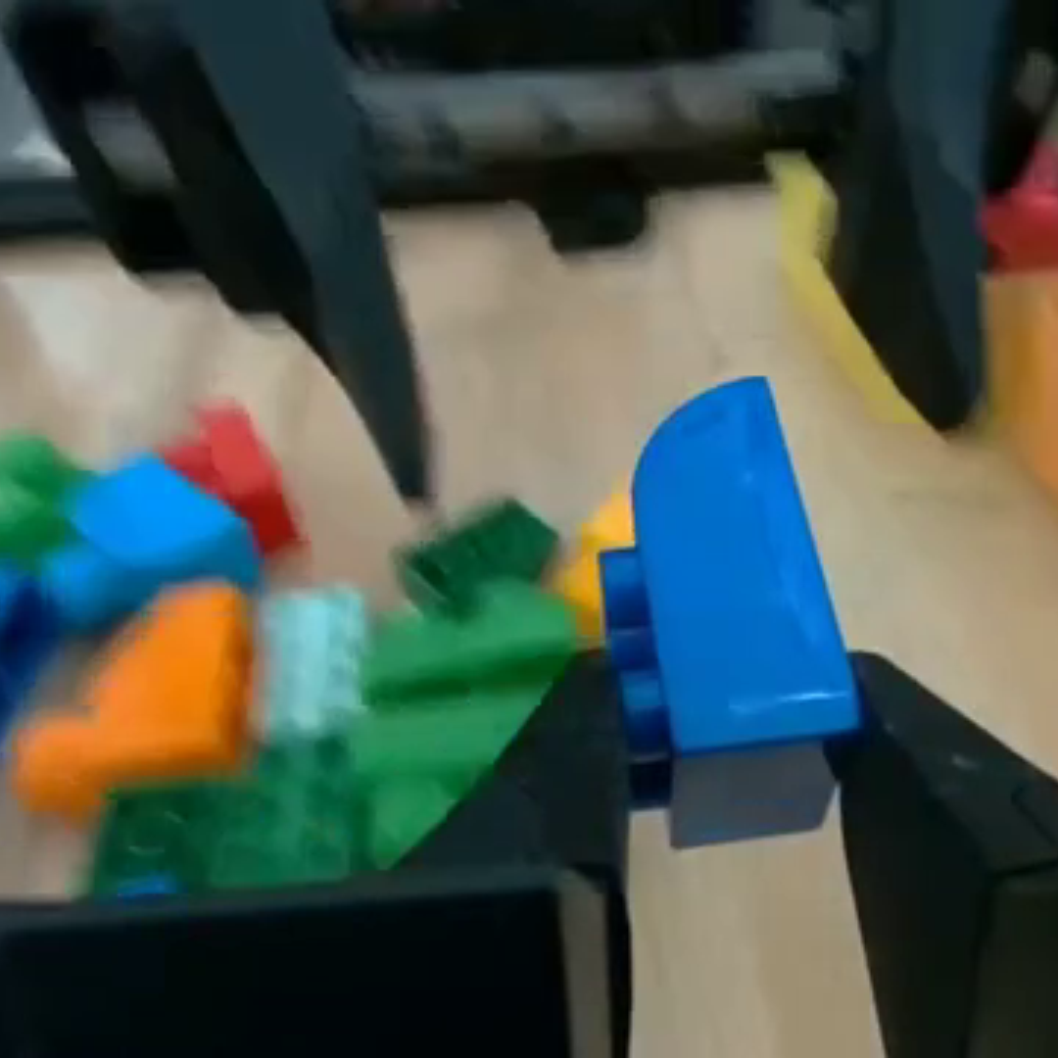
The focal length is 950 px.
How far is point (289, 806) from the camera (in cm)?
24.8
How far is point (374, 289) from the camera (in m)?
0.13
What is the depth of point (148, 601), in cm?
31.2
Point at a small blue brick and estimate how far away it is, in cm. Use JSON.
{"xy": [160, 533], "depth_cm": 31.3}
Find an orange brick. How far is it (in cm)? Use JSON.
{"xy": [154, 733], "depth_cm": 25.3}
